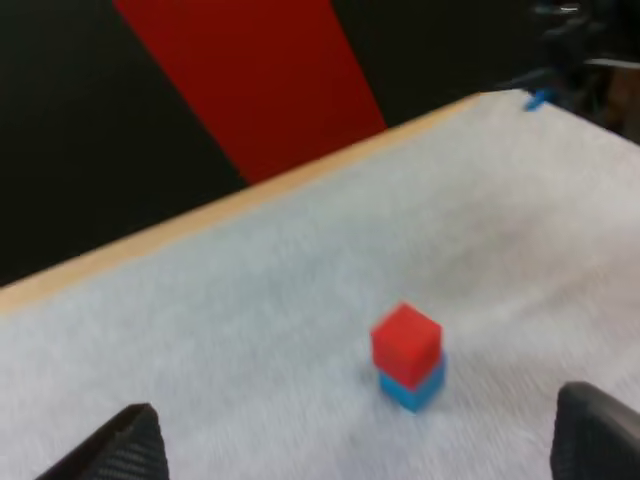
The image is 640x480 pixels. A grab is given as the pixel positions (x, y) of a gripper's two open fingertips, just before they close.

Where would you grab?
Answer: [[364, 330], [457, 381]]

